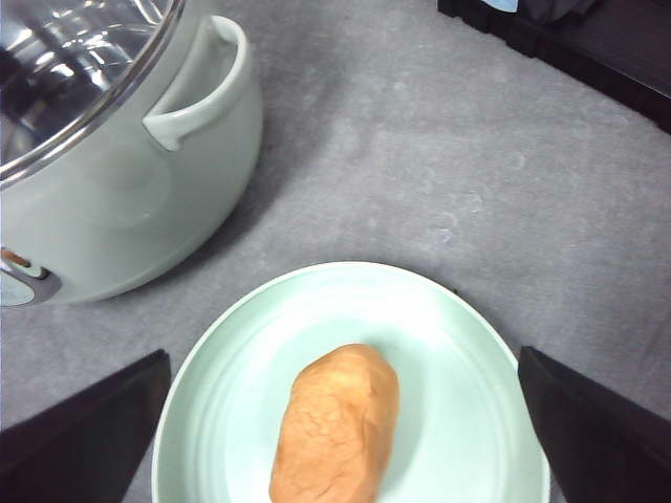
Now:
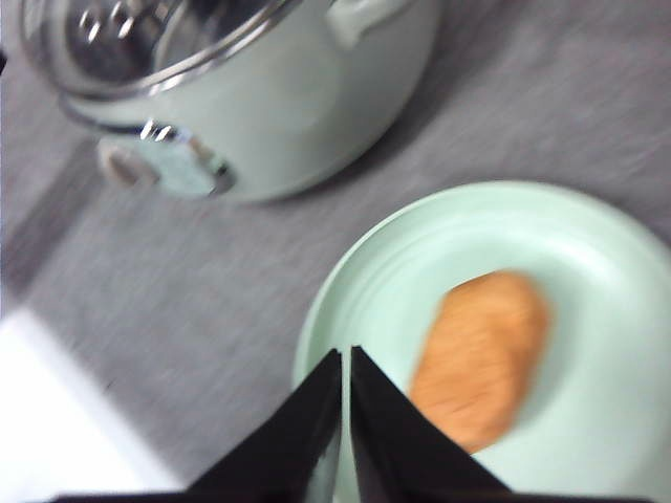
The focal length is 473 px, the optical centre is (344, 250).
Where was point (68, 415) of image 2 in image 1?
out of view
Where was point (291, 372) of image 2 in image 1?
[148, 490]
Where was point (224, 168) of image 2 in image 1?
[46, 274]
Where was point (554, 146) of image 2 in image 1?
[378, 224]
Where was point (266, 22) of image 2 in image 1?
[84, 128]
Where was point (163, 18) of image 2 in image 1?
out of view
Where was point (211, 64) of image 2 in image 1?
[26, 171]
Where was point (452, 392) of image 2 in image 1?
[310, 479]
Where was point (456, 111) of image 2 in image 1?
[291, 197]
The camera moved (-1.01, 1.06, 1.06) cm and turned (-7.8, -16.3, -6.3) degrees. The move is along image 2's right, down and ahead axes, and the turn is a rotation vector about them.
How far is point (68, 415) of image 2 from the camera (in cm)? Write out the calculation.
Match in image 1: out of view, so can't triangulate
Depth by eye ≈ 35.5 cm
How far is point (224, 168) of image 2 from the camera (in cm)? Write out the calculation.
Match in image 1: (46, 274)
Lens distortion: small
Corrected for the turn = (46, 274) rotated by (7.8, 16.3, 6.3) degrees = (210, 188)
Disparity in y = 188 − 168 = 20 px
Pixels from centre = 188 − 250 = -62 px
Depth = (focal length × move down − pixels from centre × move ahead) / disparity = (473 × 1.06 − (-62) × 1.06) / 20 = (501.38 − (-65.72)) / 20 = 567.1 / 20 = 28.4 cm
